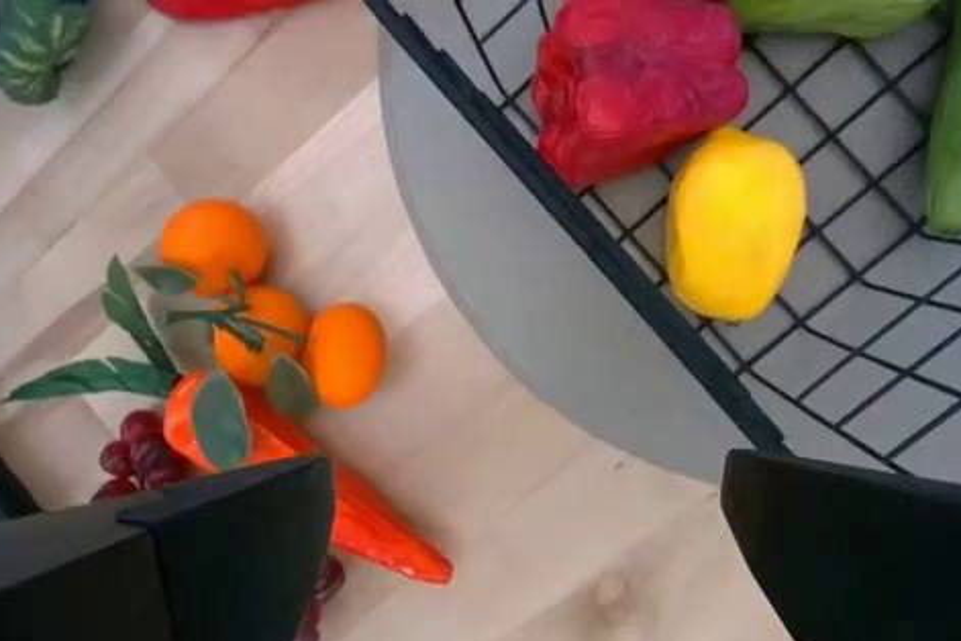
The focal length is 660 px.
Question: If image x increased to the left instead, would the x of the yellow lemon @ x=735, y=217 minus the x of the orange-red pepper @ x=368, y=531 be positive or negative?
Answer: negative

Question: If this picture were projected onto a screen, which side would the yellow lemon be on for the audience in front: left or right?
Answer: right

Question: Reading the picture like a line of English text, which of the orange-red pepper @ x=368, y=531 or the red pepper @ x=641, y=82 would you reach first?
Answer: the orange-red pepper

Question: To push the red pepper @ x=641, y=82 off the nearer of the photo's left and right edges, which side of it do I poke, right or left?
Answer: left

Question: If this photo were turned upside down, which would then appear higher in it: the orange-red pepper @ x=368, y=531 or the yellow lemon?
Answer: the orange-red pepper

